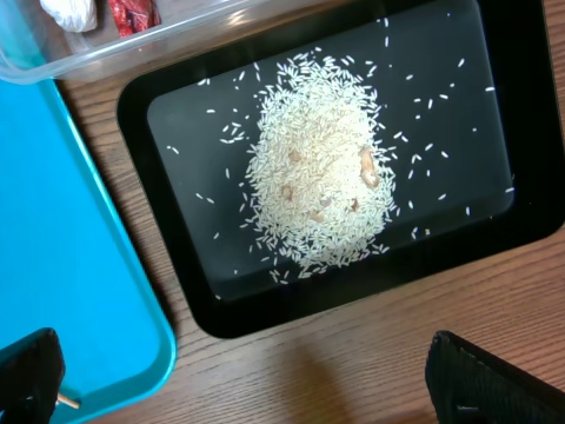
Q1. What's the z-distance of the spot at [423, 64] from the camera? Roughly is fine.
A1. Roughly 28cm.

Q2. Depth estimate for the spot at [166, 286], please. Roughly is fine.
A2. Roughly 29cm.

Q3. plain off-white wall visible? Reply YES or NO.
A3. NO.

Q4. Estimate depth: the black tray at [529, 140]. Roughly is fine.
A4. Roughly 29cm.

